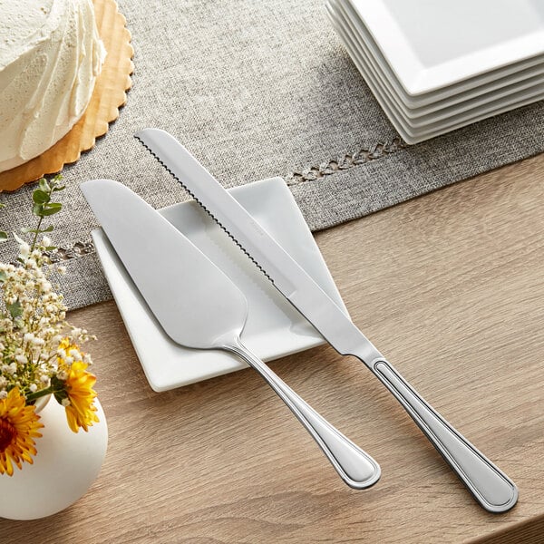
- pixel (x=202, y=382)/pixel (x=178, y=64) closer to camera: pixel (x=202, y=382)
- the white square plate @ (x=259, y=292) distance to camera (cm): 83
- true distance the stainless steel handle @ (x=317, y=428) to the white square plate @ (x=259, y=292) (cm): 13
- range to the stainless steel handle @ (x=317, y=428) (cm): 73
